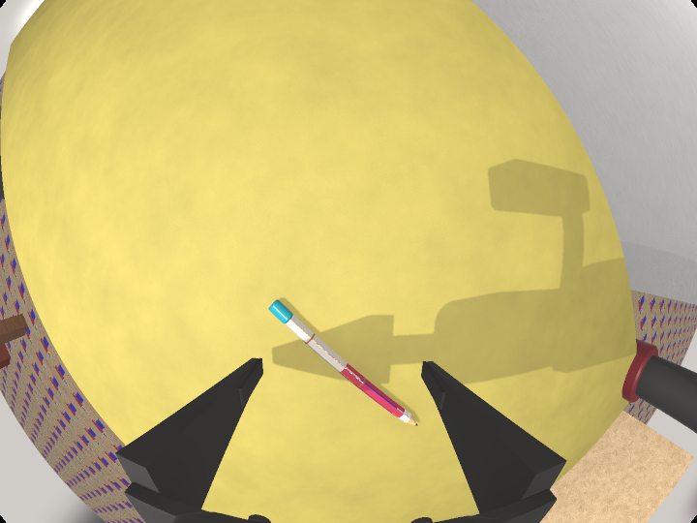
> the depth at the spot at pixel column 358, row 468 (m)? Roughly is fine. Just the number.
0.18
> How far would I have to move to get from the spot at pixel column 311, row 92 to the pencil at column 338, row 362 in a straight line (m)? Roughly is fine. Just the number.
0.17
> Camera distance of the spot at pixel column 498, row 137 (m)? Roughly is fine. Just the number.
0.16
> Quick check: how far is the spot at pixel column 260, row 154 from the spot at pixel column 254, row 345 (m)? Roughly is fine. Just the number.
0.12
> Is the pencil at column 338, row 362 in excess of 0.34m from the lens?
no
